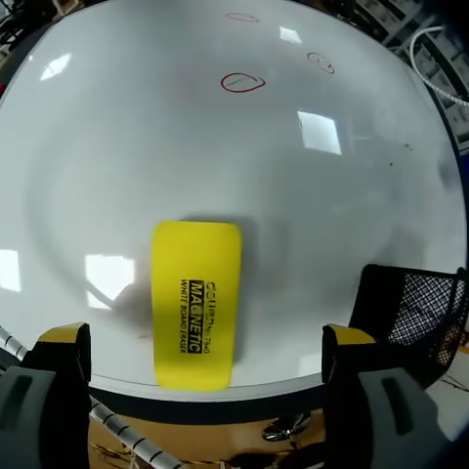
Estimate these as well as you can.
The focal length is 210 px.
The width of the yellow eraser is 47mm.
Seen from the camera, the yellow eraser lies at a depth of 111mm.
